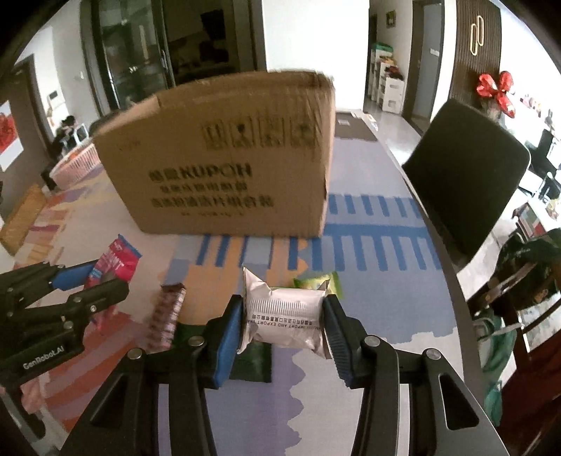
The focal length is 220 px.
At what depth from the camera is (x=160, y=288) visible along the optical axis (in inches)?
7.83

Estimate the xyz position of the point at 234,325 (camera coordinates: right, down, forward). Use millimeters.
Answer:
(-22, 37, 89)

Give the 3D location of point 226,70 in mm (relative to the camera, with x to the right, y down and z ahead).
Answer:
(-830, -2465, 2318)

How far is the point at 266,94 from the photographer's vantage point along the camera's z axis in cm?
11.4

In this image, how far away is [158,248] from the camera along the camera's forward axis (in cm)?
23.3

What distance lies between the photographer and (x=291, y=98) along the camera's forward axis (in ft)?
0.378

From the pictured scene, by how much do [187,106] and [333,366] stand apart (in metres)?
0.224

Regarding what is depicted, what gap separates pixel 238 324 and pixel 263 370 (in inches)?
2.98

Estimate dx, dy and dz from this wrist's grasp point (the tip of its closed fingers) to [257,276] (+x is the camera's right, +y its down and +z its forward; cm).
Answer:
(-2.6, -0.3, 7.7)

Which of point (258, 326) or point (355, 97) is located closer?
point (258, 326)

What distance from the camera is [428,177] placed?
56.3 centimetres

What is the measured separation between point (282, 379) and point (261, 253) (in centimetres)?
12.6

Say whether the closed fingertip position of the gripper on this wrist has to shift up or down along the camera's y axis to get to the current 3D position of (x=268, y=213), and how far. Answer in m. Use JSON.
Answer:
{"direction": "up", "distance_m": 0.063}

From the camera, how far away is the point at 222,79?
21.2 cm

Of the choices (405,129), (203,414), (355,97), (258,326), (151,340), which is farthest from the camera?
(405,129)

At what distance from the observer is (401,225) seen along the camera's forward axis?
23.8 cm

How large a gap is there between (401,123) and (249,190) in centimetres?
323.1

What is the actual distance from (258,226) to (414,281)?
0.172 metres

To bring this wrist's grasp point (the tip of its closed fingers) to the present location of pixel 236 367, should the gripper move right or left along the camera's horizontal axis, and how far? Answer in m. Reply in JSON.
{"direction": "left", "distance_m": 0.038}

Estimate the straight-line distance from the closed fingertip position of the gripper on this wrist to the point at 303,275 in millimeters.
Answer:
78

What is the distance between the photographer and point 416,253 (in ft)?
0.693

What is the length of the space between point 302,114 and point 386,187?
0.693 feet

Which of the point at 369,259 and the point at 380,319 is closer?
the point at 380,319

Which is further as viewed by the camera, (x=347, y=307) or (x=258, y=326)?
(x=347, y=307)

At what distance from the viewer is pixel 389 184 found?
289mm

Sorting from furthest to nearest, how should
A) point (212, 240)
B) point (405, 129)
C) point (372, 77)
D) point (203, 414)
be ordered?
1. point (372, 77)
2. point (405, 129)
3. point (212, 240)
4. point (203, 414)

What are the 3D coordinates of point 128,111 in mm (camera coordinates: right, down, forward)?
(-189, -158, 175)
